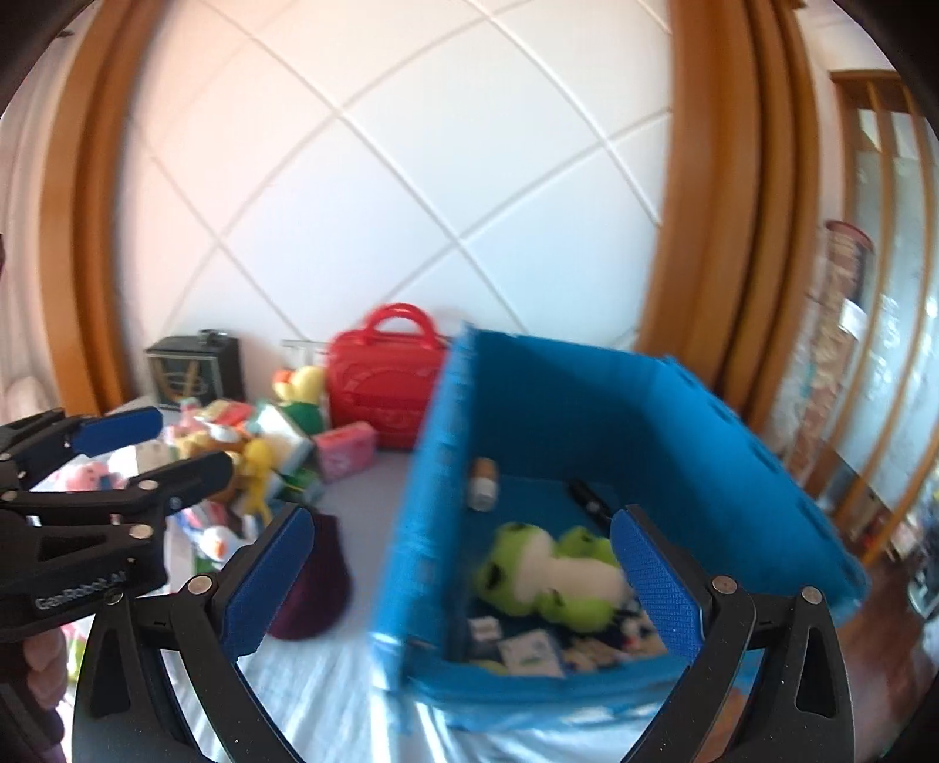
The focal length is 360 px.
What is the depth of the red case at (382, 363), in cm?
71.4
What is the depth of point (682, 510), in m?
0.46
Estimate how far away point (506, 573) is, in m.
0.42
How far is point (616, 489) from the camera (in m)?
0.70
